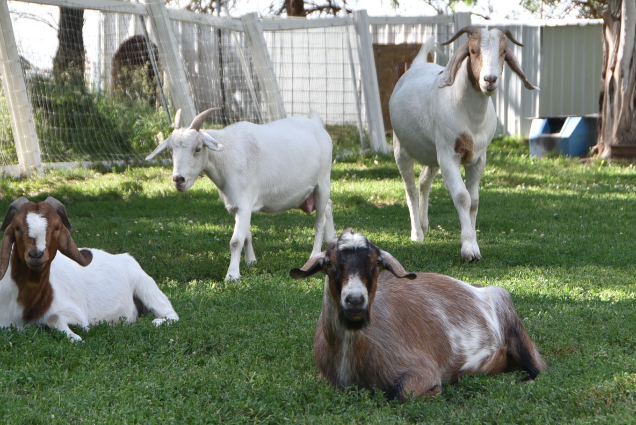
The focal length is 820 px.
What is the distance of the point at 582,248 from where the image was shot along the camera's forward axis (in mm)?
7768

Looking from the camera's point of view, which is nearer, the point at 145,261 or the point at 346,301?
the point at 346,301

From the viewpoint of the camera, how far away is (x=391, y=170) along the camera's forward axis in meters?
13.0

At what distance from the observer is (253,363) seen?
15.1ft

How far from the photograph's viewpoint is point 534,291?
6157 millimetres

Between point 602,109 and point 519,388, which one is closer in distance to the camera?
point 519,388

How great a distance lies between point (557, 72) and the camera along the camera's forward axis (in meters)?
18.6

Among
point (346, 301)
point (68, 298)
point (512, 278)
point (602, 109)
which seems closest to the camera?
point (346, 301)

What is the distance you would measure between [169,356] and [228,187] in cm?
263

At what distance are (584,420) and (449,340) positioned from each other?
3.04 ft

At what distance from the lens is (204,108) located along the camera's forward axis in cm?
1399

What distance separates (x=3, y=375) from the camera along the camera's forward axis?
4.23 metres

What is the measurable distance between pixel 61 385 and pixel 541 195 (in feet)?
26.6

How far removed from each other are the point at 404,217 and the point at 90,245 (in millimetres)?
3636

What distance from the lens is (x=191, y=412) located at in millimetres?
3853

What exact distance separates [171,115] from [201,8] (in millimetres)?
9578

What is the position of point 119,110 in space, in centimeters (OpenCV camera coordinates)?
(-322, -166, 1330)

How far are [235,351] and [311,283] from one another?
2.00 metres

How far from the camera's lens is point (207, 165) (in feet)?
23.1

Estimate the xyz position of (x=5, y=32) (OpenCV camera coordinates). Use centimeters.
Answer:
(-434, -249, 1138)

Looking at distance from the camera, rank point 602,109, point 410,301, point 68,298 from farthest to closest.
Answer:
point 602,109 → point 68,298 → point 410,301

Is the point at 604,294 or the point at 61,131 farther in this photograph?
the point at 61,131

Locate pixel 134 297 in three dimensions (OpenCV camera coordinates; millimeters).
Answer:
(-1277, 592, 5742)
